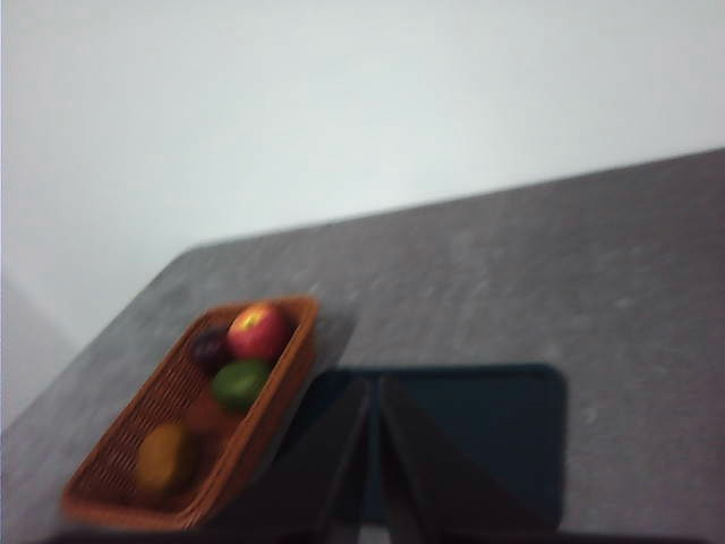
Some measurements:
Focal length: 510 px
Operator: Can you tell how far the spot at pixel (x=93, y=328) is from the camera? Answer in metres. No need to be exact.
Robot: 1.34 m
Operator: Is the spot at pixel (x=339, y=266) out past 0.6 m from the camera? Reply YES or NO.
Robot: YES
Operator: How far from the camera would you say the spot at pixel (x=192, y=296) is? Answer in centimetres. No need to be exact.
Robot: 88 cm
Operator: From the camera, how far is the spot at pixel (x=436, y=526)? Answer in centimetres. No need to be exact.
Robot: 7 cm
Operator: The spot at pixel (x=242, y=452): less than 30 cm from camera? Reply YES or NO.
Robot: NO
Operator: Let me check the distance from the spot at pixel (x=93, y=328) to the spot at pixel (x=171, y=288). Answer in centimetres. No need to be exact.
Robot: 55 cm
